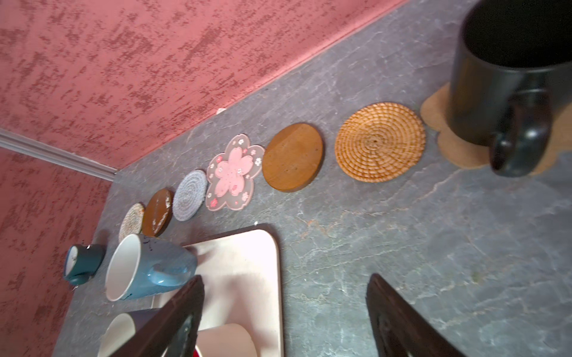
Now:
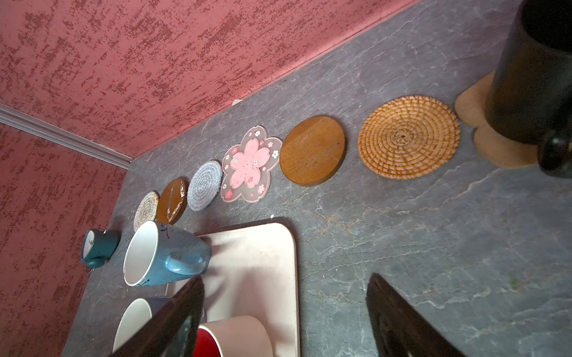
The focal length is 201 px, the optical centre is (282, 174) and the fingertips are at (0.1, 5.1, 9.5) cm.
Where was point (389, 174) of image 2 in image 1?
[363, 177]
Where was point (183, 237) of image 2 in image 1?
[167, 248]
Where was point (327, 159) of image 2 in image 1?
[306, 165]
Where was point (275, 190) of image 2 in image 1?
[258, 197]
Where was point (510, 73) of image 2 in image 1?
[460, 84]
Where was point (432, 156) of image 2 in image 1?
[401, 159]
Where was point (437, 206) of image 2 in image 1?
[407, 206]
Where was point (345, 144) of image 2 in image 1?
[323, 150]
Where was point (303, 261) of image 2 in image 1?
[286, 266]
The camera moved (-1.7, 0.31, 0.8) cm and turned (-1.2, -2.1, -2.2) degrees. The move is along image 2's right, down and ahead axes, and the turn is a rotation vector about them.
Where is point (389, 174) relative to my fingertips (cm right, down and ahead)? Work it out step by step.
Same point in image 1: (363, 177)
Lens distortion: small
With the camera's turn undone = (363, 177) rotated by (1.2, 2.1, 2.2) degrees = (372, 176)
Disparity in x = 372 - 389 = -17 px
Pixels from centre = 372 - 282 = 90 px
Depth = (focal length * move right - pixels from centre * move ahead) / disparity = (201 * (-1.7) - 90 * 0.8) / (-17) = (-341.7 - 72) / (-17) = -413.7 / (-17) = 24.3 cm
Right of the camera = (x - centre x) * depth / focal length = (389 - 282) * 24.3 / 201 = 12.9 cm
Down from the camera = (y - centre y) * depth / focal length = (174 - 174) * 24.3 / 201 = 0.0 cm
From the fingertips = (right, down, depth) - fingertips = (12.9, 0.0, 24.3) - (0.1, 5.1, 9.5) = (12.8, -5.1, 14.8) cm
Would closing now pinch that exact spot? no
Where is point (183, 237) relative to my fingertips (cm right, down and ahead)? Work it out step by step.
Same point in image 1: (167, 248)
Lens distortion: small
With the camera's turn undone = (167, 248) rotated by (1.2, 2.1, 2.2) degrees = (175, 238)
Disparity in x = 175 - 183 = -8 px, too small to triangulate
Depth by eye ~ 30.8 cm
Right of the camera ~ -15.2 cm
Down from the camera ~ 9.0 cm
From the fingertips = (right, down, depth) - fingertips = (-15.2, 9.0, 30.8) - (0.1, 5.1, 9.5) = (-15.3, 3.9, 21.3) cm
Would closing now pinch that exact spot? no
